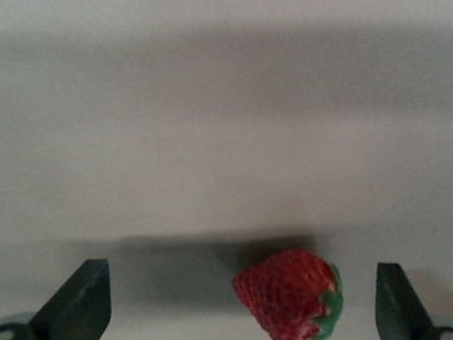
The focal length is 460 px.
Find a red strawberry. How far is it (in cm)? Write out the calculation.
Position in the image: (291, 292)
Edges: (256, 318), (338, 277)
Span in pixels = √((338 − 256)² + (318 − 277)²) = 92 px
Real span ≈ 3.2 cm
Depth = focal length × real span ÷ span in pixels = 460 × 3.2 ÷ 92 = 16.0 cm
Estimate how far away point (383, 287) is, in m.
0.138
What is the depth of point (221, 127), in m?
0.158
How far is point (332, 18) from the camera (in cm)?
15.1
